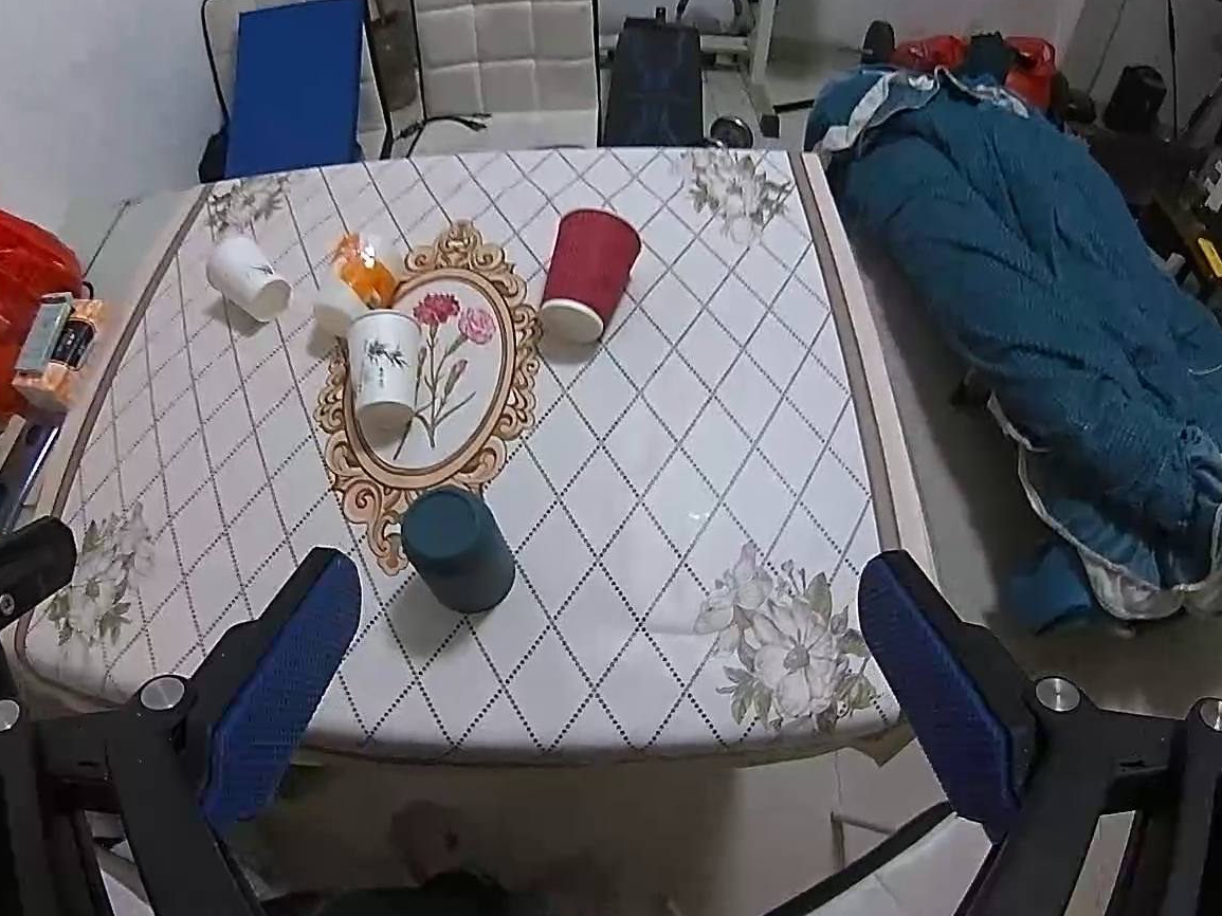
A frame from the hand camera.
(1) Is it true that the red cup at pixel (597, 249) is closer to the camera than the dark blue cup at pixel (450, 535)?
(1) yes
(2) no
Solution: 2
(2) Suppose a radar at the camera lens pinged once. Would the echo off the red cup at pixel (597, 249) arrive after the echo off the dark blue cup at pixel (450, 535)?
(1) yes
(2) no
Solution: 1
